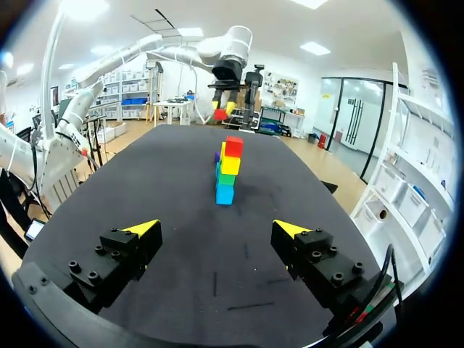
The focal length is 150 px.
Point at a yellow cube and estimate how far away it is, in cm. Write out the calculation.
Location: (230, 163)
Endpoints: (221, 164), (239, 166)
Apparent span = sqrt((239 - 221)^2 + (166 - 164)^2) = 18 px
Physical span ≈ 3.3 cm
Depth = focal length * physical span / apparent span = 150 * 3.3 / 18 = 27.5 cm
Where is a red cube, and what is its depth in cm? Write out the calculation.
Location: (234, 144)
Endpoints: (233, 156), (235, 137)
Apparent span = sqrt((235 - 233)^2 + (156 - 137)^2) = 19 px
Physical span ≈ 3.5 cm
Depth = focal length * physical span / apparent span = 150 * 3.5 / 19 = 27.6 cm
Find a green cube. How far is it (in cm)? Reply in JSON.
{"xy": [226, 179], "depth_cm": 28.8}
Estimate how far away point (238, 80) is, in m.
0.413
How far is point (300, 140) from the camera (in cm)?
417.6
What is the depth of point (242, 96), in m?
3.557
